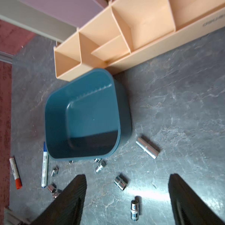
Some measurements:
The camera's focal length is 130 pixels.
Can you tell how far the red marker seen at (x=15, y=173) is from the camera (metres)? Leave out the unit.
0.604
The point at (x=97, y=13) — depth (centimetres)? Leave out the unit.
24.5
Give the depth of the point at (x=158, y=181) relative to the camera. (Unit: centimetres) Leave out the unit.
23.8
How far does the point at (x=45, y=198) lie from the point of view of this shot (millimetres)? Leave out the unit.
472
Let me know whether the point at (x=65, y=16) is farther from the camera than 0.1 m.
Yes
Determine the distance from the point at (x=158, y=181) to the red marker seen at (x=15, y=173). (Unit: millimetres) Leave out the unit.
639
